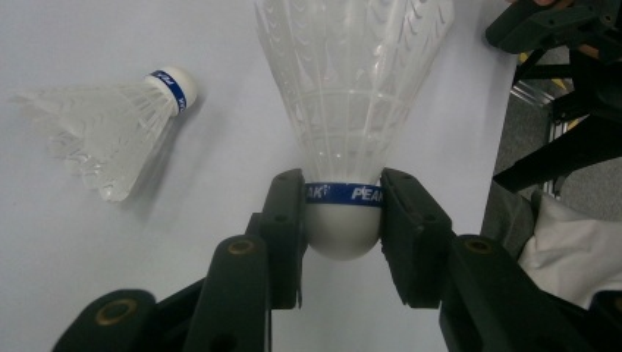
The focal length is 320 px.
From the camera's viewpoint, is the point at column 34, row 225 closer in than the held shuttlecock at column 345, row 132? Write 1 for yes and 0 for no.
0
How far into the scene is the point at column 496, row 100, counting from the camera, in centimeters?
Roughly 27.7 centimeters.
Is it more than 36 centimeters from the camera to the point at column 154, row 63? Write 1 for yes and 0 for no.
0
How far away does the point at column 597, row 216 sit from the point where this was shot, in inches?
Depth: 47.7 inches.
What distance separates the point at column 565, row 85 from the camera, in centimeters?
It's 130.0 centimeters away.
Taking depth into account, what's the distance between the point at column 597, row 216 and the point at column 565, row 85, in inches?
About 21.1 inches, straight-line.
